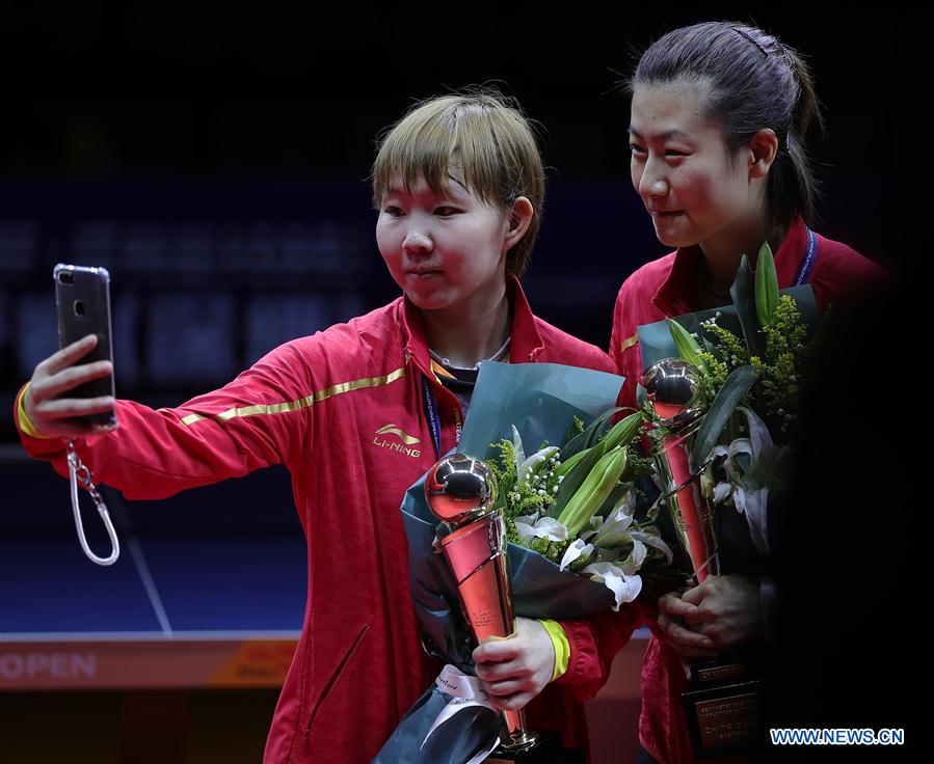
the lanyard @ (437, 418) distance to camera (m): 2.4
